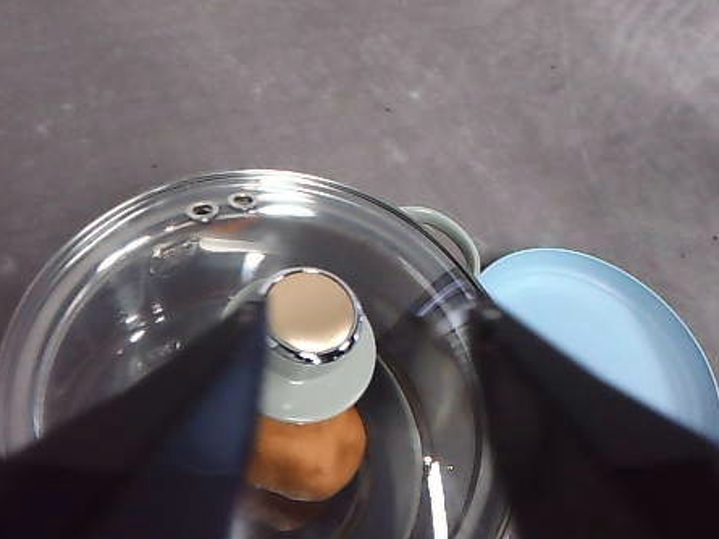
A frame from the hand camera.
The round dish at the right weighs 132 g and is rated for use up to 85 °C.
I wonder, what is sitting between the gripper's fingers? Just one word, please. Knob
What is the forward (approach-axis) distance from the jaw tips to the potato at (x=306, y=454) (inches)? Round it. about 6 in
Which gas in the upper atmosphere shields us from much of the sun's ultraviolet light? Ozone
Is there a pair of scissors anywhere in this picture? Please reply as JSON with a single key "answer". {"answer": "no"}
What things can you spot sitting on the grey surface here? Lidded pot, orange-brown lump, light blue dish
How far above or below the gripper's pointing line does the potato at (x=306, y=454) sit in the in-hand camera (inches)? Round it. down 7 in
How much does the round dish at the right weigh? 132 g
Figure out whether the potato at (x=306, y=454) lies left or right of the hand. left
